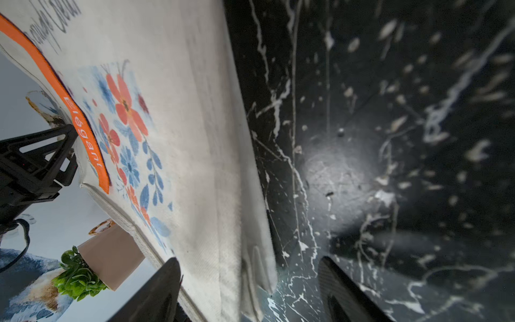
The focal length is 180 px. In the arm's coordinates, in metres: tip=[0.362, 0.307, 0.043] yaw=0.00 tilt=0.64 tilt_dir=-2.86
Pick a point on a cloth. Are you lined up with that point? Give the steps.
Cloth: at (136, 94)
Where the gripper would land if lowered vertically: (278, 224)
Offset right in the picture ~ -0.089 m
Offset up in the picture ~ 0.065 m
Picture right, in the arm's axes = (cos(yaw), sin(yaw)) = (cos(0.00), sin(0.00)) = (1.000, 0.000)
Picture up, in the arm's axes = (-sin(yaw), cos(yaw)) = (0.000, 1.000)
Move = offset right * picture right + offset up * picture up = -0.089 * (1.000, 0.000) + 0.065 * (0.000, 1.000) = (-0.089, 0.065) m
Goal = tip + move = (0.362, 0.307) + (-0.089, 0.065) = (0.273, 0.372) m
Length of the move = sqrt((-0.089)**2 + 0.065**2) = 0.110 m
Lined up (within 0.02 m)? 0.110 >= 0.02, so no
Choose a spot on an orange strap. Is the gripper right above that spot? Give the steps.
Orange strap: at (79, 117)
Where the gripper would land if lowered vertically: (278, 224)
Offset right in the picture ~ -0.257 m
Offset up in the picture ~ 0.011 m
Picture right, in the arm's axes = (cos(yaw), sin(yaw)) = (cos(0.00), sin(0.00)) = (1.000, 0.000)
Picture up, in the arm's axes = (-sin(yaw), cos(yaw)) = (0.000, 1.000)
Move = offset right * picture right + offset up * picture up = -0.257 * (1.000, 0.000) + 0.011 * (0.000, 1.000) = (-0.257, 0.011) m
Goal = tip + move = (0.362, 0.307) + (-0.257, 0.011) = (0.105, 0.318) m
Length of the move = sqrt((-0.257)**2 + 0.011**2) = 0.257 m
Lined up (within 0.02 m)? 0.257 >= 0.02, so no
